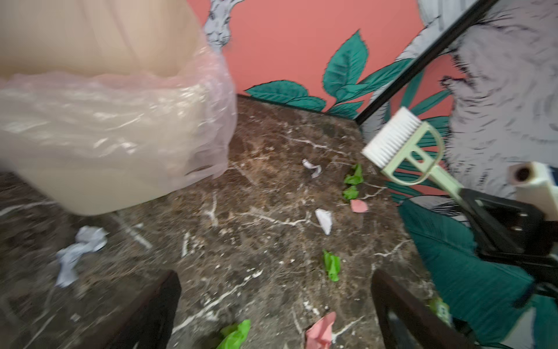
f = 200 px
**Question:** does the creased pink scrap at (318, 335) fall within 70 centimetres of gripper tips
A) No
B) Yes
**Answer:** B

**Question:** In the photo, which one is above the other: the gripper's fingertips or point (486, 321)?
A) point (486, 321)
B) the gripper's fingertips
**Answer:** B

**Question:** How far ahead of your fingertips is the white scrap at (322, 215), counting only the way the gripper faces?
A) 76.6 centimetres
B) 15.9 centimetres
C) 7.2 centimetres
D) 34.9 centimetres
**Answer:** D

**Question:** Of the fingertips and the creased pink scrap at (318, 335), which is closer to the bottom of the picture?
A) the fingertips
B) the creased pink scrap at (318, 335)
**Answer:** B

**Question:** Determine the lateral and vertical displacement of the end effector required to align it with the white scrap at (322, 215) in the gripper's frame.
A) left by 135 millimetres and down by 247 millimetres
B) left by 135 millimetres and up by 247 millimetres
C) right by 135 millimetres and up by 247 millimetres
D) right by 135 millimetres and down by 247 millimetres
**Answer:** D

